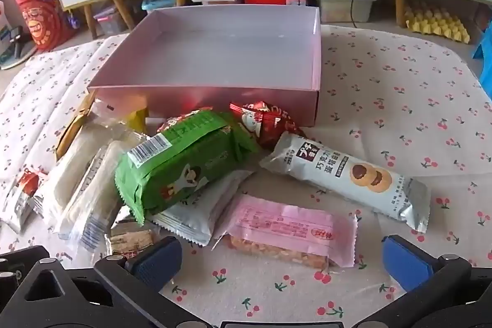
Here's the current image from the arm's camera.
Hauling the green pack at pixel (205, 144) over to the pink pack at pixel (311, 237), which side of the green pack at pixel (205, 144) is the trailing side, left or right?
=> left
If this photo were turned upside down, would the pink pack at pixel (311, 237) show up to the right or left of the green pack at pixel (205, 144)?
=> left
